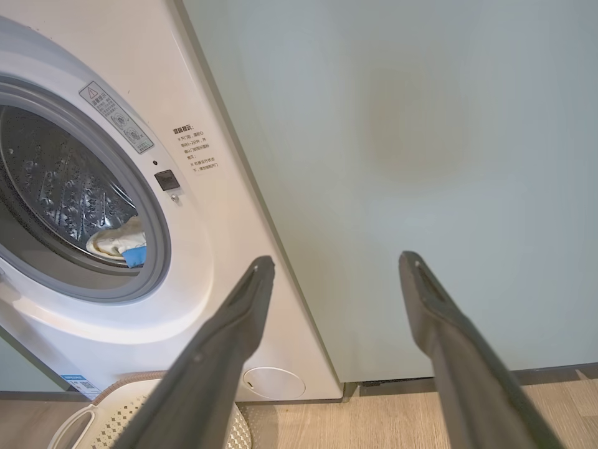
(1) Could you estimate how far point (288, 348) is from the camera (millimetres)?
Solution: The depth is 482 mm.
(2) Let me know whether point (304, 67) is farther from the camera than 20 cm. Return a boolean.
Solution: True
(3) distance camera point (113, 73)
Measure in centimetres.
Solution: 29.8 cm or so.
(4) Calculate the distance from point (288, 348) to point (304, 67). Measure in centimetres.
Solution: Estimated: 39.9 cm.
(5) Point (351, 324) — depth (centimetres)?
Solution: Around 42.8 cm.
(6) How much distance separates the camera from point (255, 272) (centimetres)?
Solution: That's 9.6 cm.
